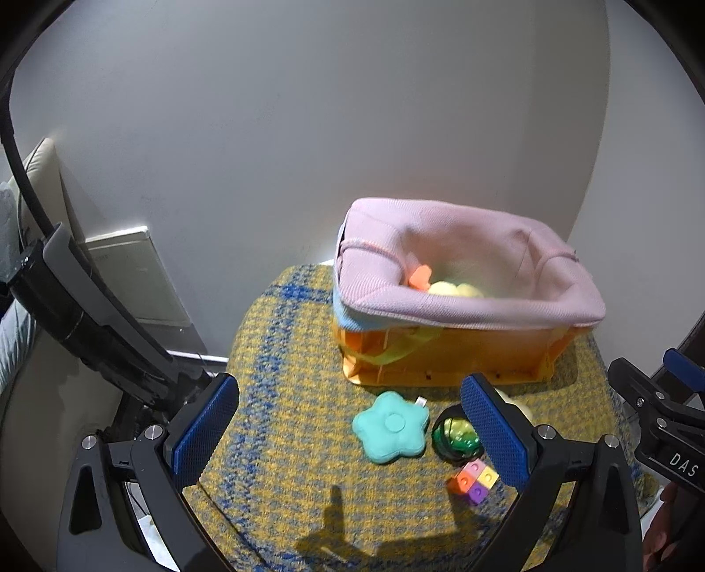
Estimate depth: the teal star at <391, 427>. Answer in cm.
around 24.7 centimeters
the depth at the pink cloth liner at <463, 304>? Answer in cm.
around 20.2 centimeters
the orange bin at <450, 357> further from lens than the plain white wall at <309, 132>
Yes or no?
no
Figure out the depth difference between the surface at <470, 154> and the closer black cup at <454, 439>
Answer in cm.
around 14.3 centimeters
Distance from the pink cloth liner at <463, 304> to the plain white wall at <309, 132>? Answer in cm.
around 33.1 centimeters
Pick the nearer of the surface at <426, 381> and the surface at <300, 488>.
the surface at <300, 488>
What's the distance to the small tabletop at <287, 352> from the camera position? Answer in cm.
around 33.7 centimeters
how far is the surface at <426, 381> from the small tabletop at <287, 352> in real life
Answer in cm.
around 17.6 centimeters
